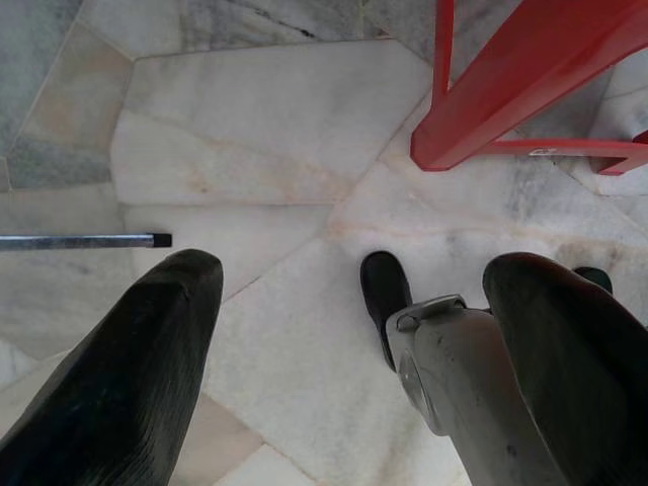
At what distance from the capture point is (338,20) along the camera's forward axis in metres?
0.636

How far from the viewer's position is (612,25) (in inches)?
9.48

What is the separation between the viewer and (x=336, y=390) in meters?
0.647

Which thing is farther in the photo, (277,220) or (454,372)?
(277,220)

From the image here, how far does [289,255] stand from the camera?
2.125ft

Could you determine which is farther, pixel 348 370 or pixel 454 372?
pixel 348 370

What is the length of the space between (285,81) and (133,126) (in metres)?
0.250

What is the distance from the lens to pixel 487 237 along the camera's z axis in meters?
0.639

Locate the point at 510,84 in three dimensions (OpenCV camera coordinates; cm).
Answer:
(15.5, -13.3, 34.4)

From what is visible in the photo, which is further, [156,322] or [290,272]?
[290,272]

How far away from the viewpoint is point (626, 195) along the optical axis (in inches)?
24.78

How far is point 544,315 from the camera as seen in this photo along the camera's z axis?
0.078m

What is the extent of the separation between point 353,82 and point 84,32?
0.433 m

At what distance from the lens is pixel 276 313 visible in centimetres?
64.8

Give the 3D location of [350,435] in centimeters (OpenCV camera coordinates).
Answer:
(3.9, 30.3, 64.7)

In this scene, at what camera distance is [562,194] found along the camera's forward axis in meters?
0.633

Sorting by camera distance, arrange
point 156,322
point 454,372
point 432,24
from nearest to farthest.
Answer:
point 156,322 → point 454,372 → point 432,24

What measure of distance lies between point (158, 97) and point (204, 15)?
147mm

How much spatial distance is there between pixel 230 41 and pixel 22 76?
33.6 centimetres

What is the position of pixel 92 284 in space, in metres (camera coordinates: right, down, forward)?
(-0.372, 0.065, 0.655)

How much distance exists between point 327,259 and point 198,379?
1.840 feet

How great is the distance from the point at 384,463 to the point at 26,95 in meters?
0.812

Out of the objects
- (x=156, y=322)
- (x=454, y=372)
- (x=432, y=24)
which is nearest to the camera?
(x=156, y=322)
